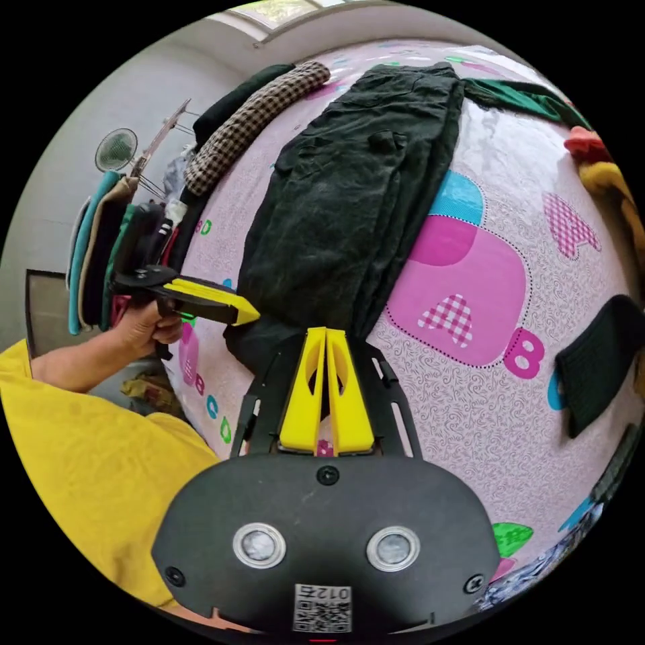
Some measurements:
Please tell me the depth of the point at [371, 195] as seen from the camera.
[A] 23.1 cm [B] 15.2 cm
[B] 15.2 cm
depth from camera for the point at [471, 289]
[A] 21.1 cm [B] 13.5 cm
[B] 13.5 cm
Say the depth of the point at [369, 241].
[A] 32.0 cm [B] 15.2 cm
[B] 15.2 cm
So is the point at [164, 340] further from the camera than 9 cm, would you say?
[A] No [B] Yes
[B] Yes
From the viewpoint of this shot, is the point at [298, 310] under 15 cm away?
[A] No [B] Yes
[A] No
